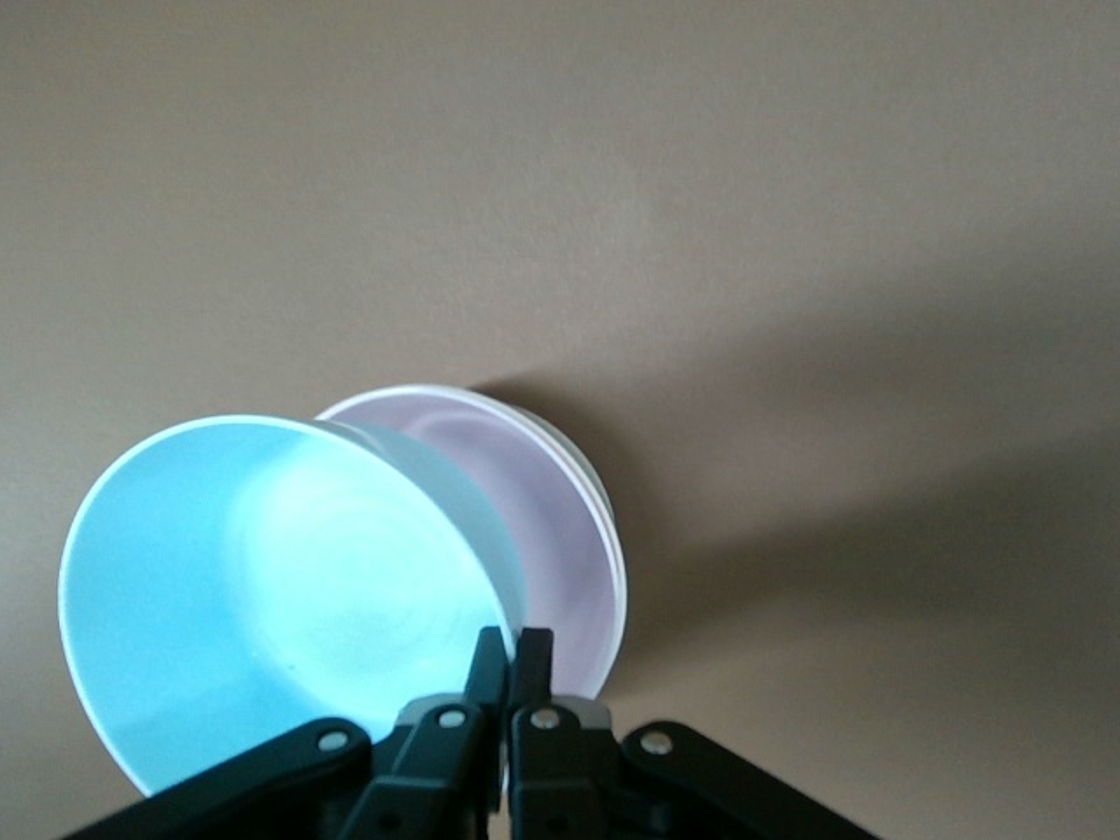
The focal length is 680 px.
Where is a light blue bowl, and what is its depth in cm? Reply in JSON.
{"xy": [273, 573], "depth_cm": 19.4}
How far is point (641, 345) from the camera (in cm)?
22.9
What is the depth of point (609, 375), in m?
0.233
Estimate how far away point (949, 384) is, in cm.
20.5
